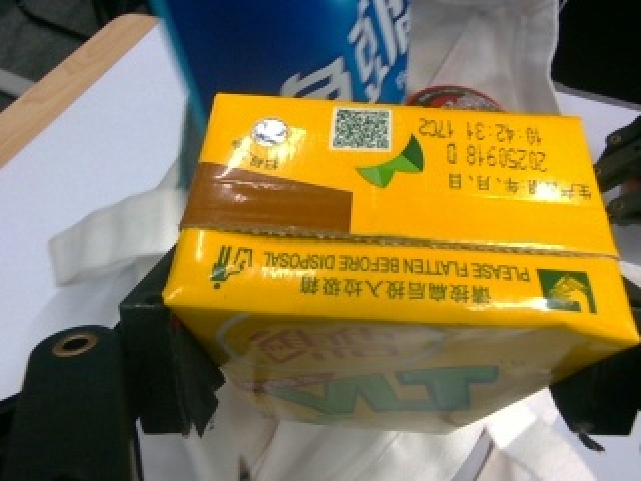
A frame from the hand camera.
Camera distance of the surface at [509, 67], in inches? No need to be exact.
11in, roughly.

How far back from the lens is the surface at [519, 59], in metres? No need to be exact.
0.27m from the camera.

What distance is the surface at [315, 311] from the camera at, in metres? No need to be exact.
The depth is 0.05m.

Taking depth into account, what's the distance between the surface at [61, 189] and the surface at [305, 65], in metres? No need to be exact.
0.27m or so.

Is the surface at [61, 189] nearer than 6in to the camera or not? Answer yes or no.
no

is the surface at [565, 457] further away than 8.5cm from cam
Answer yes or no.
yes

